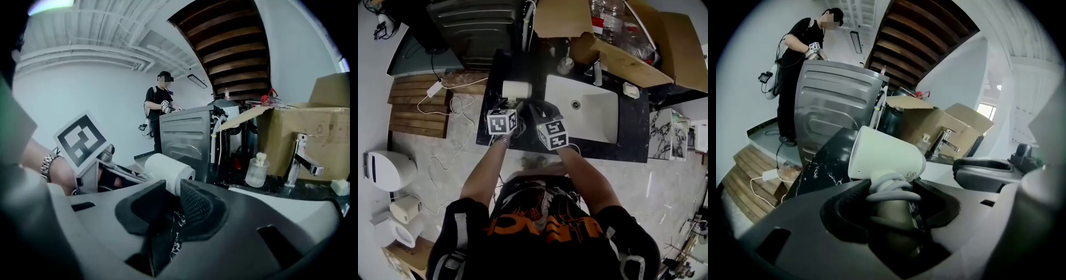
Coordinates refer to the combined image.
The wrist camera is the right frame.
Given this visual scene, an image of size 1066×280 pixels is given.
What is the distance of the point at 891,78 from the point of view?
6.132ft

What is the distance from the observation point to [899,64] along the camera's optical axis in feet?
4.60

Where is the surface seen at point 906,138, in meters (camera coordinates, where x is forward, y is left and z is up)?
(0.653, -0.119, 0.012)

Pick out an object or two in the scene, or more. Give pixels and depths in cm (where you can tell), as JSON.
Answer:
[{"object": "person", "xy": [797, 71]}, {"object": "hair dryer", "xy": [886, 156], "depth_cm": 10.4}]

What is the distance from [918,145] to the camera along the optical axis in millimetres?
350

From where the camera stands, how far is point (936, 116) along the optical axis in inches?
15.76

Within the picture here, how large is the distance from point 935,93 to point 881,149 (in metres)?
1.71

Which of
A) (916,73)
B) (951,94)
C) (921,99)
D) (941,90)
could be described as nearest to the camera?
(921,99)

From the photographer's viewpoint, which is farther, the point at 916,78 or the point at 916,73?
the point at 916,78

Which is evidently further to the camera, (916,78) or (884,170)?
(916,78)

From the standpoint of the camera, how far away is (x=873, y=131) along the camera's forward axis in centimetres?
10.9

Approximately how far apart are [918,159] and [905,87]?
2.44 meters

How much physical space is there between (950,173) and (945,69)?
1.81 metres

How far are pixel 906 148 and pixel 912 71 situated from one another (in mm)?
2109

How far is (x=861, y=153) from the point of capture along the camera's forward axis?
0.09m

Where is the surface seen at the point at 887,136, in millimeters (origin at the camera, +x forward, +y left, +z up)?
(115, 7, 4)

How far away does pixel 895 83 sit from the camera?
1.95m

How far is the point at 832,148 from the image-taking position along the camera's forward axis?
0.20m
